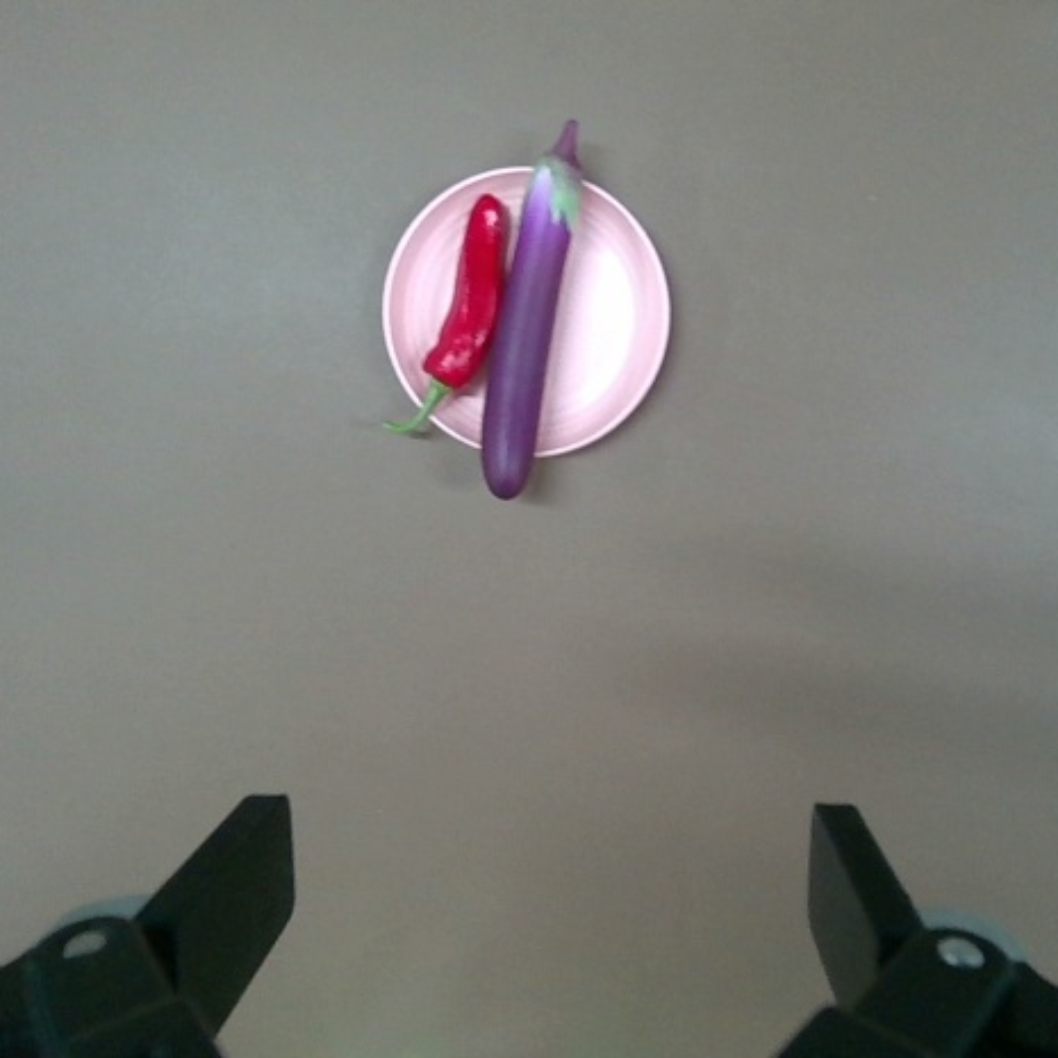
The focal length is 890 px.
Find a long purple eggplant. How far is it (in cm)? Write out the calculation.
Pixel: (551, 199)
Edge pixels: (496, 494), (563, 131)
Apparent size = sqrt((563 - 496)^2 + (494 - 131)^2) = 369 px
True size: about 24.5 cm
Depth = focal length * true size / apparent size = 890 * 24.5 / 369 = 59.1 cm
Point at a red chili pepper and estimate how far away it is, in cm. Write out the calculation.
Pixel: (460, 346)
Edge pixels: (422, 424), (507, 213)
Apparent size = sqrt((507 - 422)^2 + (424 - 213)^2) = 227 px
True size: about 15.7 cm
Depth = focal length * true size / apparent size = 890 * 15.7 / 227 = 61.6 cm
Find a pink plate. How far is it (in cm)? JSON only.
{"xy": [613, 319], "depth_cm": 62.9}
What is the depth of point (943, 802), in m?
0.68
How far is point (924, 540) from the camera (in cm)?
65.8
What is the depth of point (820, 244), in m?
0.63
